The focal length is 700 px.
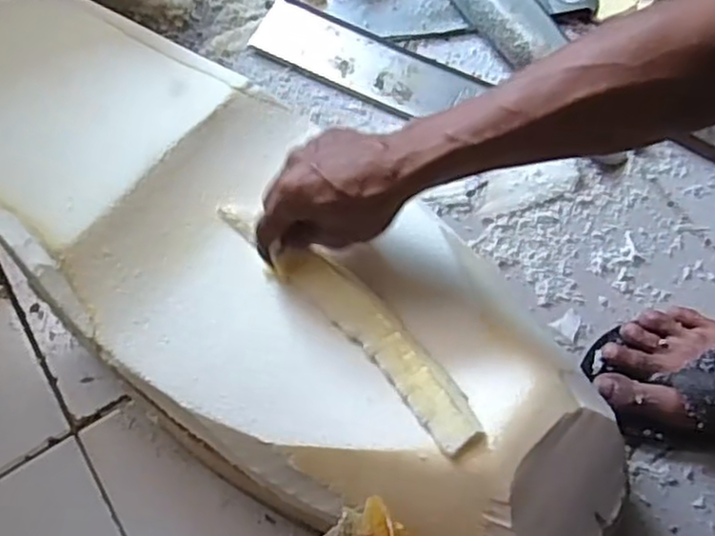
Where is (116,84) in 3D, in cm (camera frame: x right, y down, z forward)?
(-21.4, -16.4, 63.6)

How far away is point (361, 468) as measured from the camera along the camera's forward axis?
0.49 meters

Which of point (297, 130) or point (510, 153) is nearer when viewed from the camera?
point (510, 153)

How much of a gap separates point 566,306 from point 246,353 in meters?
0.30

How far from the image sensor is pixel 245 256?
0.57 meters

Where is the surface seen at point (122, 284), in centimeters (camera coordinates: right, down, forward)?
(-18.7, 1.3, 56.7)

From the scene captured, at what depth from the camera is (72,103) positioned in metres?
0.63

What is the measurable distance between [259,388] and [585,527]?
0.25 m

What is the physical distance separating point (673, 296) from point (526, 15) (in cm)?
34.7

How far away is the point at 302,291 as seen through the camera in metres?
0.54

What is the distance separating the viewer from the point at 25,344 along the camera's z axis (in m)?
0.66

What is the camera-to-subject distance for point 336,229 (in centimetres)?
49.6

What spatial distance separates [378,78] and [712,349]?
0.42 meters

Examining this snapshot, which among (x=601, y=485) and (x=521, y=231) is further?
(x=521, y=231)

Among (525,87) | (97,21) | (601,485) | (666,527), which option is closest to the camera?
(525,87)

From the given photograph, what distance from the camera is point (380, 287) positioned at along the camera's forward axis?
54.4 cm

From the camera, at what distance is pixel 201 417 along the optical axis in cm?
52.6

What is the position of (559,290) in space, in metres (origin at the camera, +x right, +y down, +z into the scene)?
(0.191, 0.022, 0.659)

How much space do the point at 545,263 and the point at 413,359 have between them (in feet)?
0.79

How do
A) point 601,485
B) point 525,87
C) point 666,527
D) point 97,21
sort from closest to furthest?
point 525,87 → point 601,485 → point 666,527 → point 97,21

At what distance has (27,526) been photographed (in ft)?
1.95

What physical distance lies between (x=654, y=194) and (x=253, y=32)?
46.7cm
